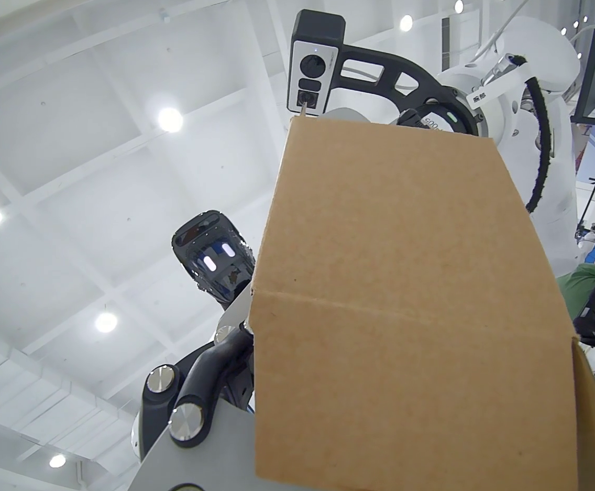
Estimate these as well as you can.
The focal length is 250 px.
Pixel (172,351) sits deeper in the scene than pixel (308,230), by 4.45 meters.
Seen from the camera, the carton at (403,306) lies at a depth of 0.05 meters.
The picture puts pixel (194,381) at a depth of 0.07 meters.
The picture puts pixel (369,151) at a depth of 0.08 meters.
